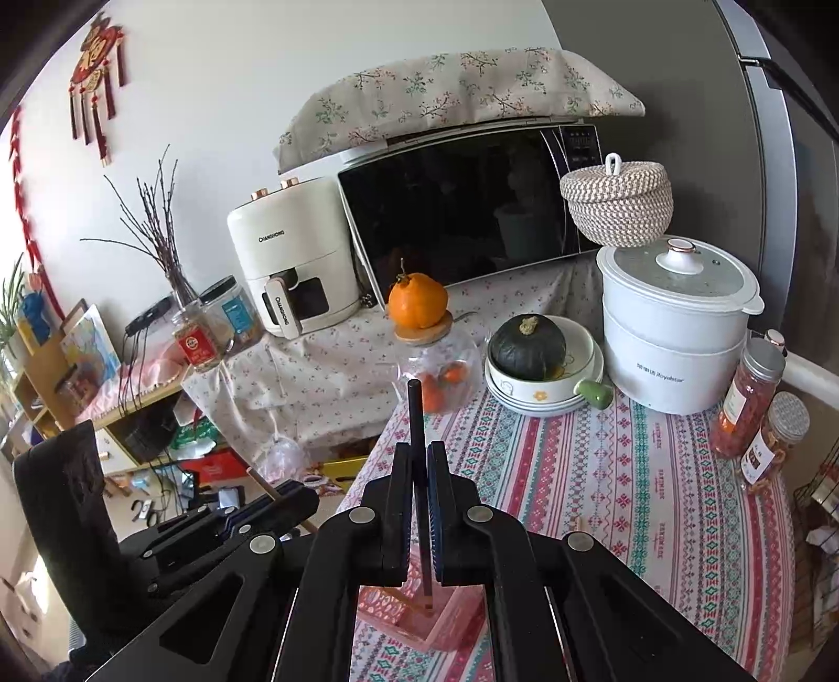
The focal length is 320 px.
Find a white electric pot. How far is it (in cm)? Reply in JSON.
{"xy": [680, 301], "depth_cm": 24.4}
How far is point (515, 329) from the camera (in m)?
0.407
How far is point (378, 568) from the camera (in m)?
0.066
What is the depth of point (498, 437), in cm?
41.2
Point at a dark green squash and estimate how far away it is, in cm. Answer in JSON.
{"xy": [528, 347], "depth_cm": 38.6}
